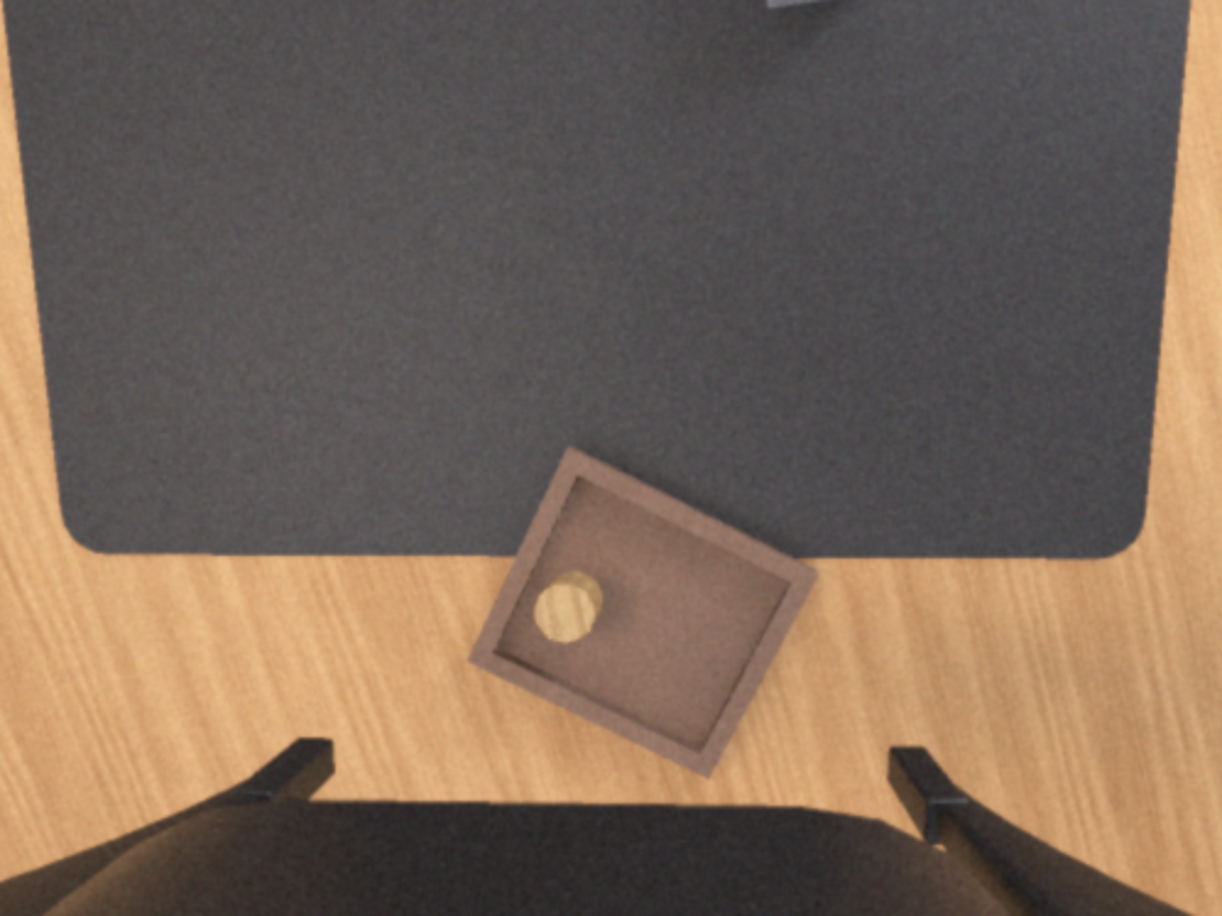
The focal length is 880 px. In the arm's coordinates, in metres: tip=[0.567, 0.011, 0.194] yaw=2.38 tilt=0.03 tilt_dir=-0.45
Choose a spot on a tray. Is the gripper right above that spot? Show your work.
Tray: pixel (657, 613)
Going straight down, the gripper lands at: (650, 614)
Gap right in the picture ≈ 0.002 m
Gap up in the picture ≈ 0.001 m
Picture right, in the arm's axes = (cos(yaw), sin(yaw)) = (cos(2.38), sin(2.38)) = (-0.724, 0.690)
Picture up, in the arm's axes = (-sin(yaw), cos(yaw)) = (-0.690, -0.724)
Move = gap right × picture right + gap up × picture up = 0.002 × (-0.724, 0.690) + 0.001 × (-0.690, -0.724) = (-0.002, 0.001) m
Target = tip + move = (0.567, 0.011) + (-0.002, 0.001) = (0.565, 0.012) m
Distance to move = √((-0.002)² + 0.001²) = 0.002 m
Lined up (within 0.02 m)? 0.002 < 0.02, so yes
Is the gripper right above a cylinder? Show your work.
Cylinder: pixel (569, 606)
Going straight down, the gripper lands at: (650, 614)
Gap right in the picture ≈ -0.024 m
Gap up in the picture ≈ 0.008 m
Picture right, in the arm's axes = (cos(yaw), sin(yaw)) = (cos(2.38), sin(2.38)) = (-0.724, 0.690)
Picture up, in the arm's axes = (-sin(yaw), cos(yaw)) = (-0.690, -0.724)
Move = gap right × picture right + gap up × picture up = -0.024 × (-0.724, 0.690) + 0.008 × (-0.690, -0.724) = (0.012, -0.022) m
Target = tip + move = (0.567, 0.011) + (0.012, -0.022) = (0.579, -0.011) m
Distance to move = √(0.012² + (-0.022)²) = 0.025 m
Lined up (within 0.02 m)? 0.025 ≥ 0.02, so no
